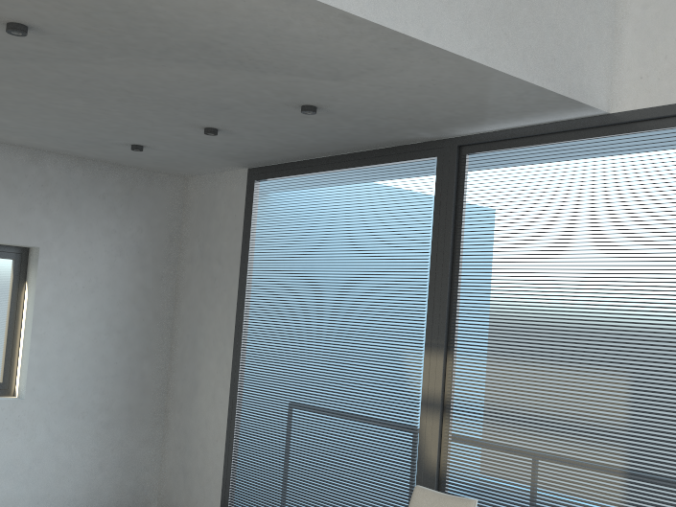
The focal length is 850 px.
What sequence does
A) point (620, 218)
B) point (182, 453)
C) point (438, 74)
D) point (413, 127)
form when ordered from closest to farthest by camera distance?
1. point (438, 74)
2. point (620, 218)
3. point (413, 127)
4. point (182, 453)

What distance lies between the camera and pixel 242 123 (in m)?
4.80

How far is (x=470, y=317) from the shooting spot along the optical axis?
4.52m

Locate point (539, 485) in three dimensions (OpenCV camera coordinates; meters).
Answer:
(0.97, 1.12, 4.10)

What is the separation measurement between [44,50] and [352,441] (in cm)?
283

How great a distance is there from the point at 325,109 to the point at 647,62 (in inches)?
61.3

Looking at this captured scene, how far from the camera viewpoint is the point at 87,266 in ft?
21.1

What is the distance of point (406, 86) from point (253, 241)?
2602 millimetres

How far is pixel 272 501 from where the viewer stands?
5673 mm

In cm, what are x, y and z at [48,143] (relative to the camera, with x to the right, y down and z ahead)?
(-200, -76, 587)

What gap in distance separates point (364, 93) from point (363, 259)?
1.47 metres

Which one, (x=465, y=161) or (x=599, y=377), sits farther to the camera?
(x=465, y=161)

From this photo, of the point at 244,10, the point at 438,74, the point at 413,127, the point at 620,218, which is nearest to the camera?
the point at 244,10

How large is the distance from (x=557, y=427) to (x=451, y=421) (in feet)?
2.30

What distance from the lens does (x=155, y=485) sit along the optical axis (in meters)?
6.77

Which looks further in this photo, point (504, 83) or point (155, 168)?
point (155, 168)

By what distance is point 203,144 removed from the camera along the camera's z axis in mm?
5492

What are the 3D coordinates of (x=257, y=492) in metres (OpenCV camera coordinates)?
(-0.55, 1.62, 5.78)

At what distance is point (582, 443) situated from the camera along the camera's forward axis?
3.95m

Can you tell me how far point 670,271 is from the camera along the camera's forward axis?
3732 mm

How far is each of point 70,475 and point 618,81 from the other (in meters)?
4.73

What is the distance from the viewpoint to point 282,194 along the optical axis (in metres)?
5.96
